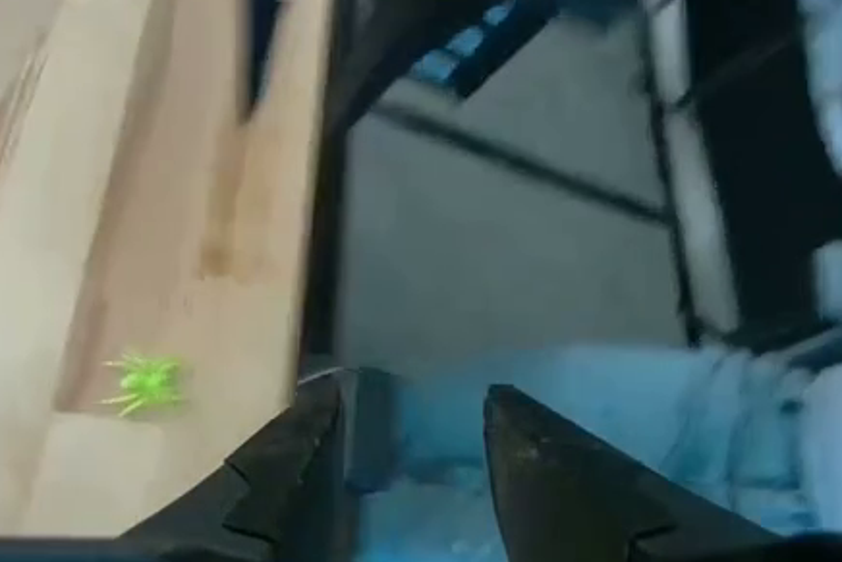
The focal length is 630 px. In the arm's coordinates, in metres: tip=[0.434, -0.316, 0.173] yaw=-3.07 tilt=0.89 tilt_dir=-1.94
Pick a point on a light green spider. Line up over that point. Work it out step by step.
Light green spider: at (151, 373)
Spot straight below the gripper: (184, 515)
Error right in the image ≈ -0.021 m
Error up in the image ≈ 0.056 m
Image right, in the arm's axes = (cos(yaw), sin(yaw)) = (cos(-3.07), sin(-3.07)) = (-0.997, -0.072)
Image up, in the arm's axes = (-sin(yaw), cos(yaw)) = (0.072, -0.997)
Move = error right · image right + error up · image up = -0.021 · (-0.997, -0.072) + 0.056 · (0.072, -0.997) = (0.025, -0.054) m
New position = tip + move = (0.434, -0.316) + (0.025, -0.054) = (0.459, -0.370) m
Length of the move = √(0.025² + (-0.054)²) = 0.060 m
Already lined up (within 0.02 m)? 0.060 ≥ 0.02, so no
